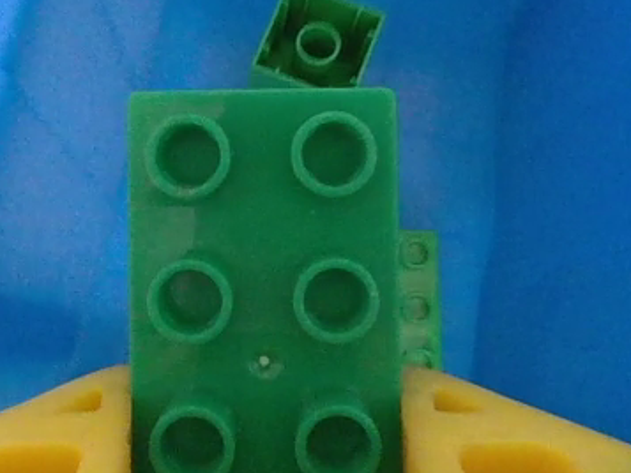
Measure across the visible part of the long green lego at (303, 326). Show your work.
Actual size ≈ 3.0 cm
Endpoints: (131, 328), (398, 326)
Size in pixels = √((398 − 131)² + (328 − 326)²) = 267 px
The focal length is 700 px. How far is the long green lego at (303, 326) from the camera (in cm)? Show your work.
Depth = focal length × actual size / size in pixels = 700 × 3.0 / 267 = 7.9 cm
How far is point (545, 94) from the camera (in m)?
0.215
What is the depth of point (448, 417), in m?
0.074
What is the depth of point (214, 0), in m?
0.250
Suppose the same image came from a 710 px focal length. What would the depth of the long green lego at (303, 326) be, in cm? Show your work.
Depth = focal length × actual size / size in pixels = 710 × 3.0 / 267 = 8.0 cm
